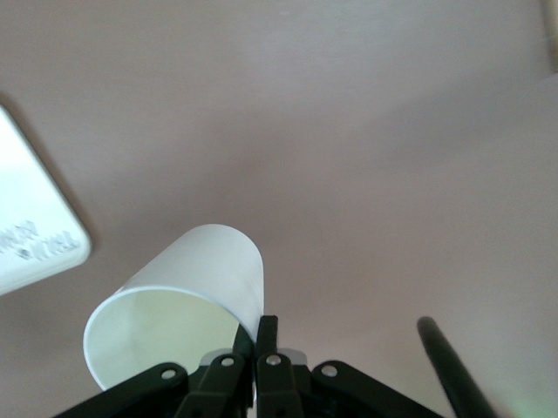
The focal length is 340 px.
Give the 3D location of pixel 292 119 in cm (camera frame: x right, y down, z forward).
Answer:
(1.3, -10.0, 37.3)

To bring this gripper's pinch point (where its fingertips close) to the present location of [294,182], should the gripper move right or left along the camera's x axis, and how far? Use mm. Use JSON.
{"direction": "right", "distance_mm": 26}

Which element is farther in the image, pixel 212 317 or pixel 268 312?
pixel 268 312

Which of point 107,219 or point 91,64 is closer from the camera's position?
point 91,64

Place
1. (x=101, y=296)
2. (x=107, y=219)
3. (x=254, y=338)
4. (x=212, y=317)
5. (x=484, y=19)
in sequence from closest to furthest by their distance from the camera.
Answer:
(x=254, y=338)
(x=212, y=317)
(x=484, y=19)
(x=107, y=219)
(x=101, y=296)

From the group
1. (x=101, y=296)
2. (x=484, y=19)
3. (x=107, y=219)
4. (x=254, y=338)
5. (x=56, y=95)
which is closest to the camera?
(x=254, y=338)

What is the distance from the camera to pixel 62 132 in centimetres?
38.0

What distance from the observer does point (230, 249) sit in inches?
6.93

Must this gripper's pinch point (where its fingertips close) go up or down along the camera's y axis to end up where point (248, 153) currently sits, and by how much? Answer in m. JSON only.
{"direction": "up", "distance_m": 0.125}

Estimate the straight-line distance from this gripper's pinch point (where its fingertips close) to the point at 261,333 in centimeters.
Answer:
2.6

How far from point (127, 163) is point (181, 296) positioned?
24.5 centimetres

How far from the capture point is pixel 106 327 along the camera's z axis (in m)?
0.151

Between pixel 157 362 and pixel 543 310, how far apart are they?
0.511m

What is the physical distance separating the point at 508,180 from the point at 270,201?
28.2 cm

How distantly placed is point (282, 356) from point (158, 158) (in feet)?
1.068

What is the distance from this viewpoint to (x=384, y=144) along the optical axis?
1.251 ft

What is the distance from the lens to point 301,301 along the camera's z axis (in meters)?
0.455

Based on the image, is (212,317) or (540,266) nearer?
(212,317)

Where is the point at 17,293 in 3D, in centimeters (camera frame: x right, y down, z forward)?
(-35.9, 11.4, 45.6)

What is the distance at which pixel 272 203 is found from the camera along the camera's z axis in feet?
1.335

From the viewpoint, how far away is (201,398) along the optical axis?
0.091 metres

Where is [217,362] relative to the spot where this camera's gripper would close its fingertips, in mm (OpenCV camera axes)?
(-11, -7, -47)

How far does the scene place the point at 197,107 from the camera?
0.369 meters

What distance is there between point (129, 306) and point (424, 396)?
510 mm

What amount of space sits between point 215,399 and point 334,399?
0.036 metres

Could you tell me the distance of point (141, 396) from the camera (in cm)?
9.7

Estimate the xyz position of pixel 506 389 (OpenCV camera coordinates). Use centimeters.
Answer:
(34.2, 27.2, 50.6)
